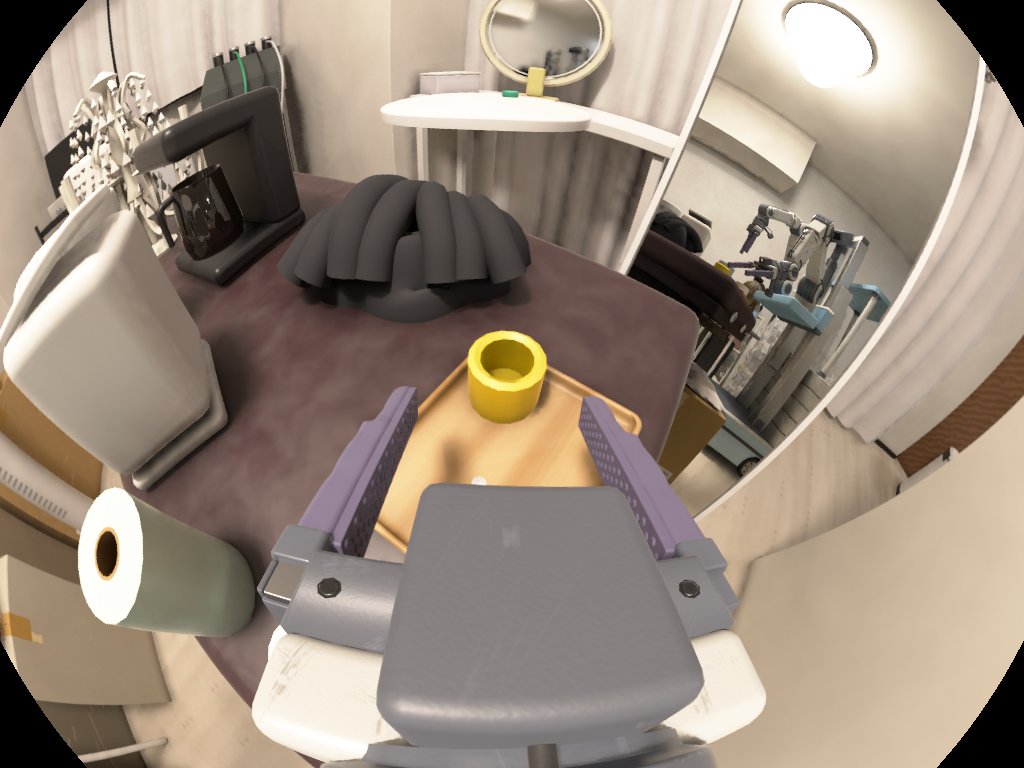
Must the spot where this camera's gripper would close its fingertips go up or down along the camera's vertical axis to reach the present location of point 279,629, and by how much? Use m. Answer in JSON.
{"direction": "down", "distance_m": 0.098}

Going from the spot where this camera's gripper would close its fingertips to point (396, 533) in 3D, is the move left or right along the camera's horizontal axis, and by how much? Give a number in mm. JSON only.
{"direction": "left", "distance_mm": 64}

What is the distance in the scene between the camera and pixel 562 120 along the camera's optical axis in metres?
0.450

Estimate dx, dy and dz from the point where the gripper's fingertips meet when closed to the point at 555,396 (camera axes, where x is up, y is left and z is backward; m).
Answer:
(0.002, -0.039, -0.091)

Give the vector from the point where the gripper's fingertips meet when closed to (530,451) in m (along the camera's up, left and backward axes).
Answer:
(-0.034, -0.018, -0.062)

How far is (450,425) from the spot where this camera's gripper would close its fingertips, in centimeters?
7.9

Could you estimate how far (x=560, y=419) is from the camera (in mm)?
247

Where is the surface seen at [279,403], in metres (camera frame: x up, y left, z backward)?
(-0.016, 0.189, -0.236)

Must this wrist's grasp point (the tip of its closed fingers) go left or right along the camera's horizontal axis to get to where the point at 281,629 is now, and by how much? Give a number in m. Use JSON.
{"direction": "left", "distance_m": 0.097}

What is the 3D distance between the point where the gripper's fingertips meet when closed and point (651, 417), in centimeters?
15.1

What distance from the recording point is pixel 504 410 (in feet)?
0.744

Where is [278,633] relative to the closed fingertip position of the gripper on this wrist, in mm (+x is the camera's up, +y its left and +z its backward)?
(-100, 98, 68)

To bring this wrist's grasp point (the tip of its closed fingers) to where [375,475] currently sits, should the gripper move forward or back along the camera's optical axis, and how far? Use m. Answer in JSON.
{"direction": "back", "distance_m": 0.069}

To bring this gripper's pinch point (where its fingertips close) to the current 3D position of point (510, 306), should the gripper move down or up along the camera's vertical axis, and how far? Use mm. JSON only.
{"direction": "up", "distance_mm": 85}

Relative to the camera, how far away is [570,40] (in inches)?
24.92

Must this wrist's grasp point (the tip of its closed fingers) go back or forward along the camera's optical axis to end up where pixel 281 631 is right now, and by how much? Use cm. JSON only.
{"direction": "back", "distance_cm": 6.7}

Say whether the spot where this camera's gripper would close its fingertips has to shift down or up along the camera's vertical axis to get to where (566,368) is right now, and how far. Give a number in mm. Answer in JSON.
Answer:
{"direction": "up", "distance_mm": 24}
